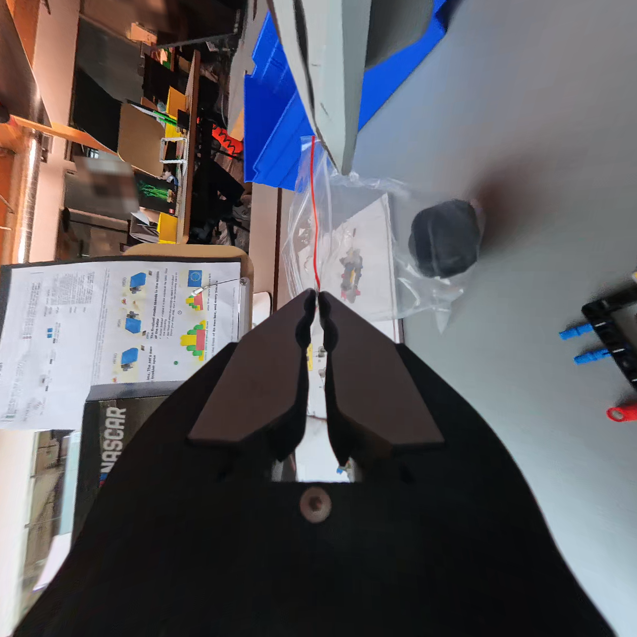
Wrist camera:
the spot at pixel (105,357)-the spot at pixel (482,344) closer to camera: The spot at pixel (482,344)
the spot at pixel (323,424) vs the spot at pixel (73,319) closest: The spot at pixel (323,424)
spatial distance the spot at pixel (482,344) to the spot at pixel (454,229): 93 mm
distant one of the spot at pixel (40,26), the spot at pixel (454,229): The spot at pixel (40,26)
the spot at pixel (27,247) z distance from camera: 4934 mm
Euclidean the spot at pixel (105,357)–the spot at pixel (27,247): 6873 mm
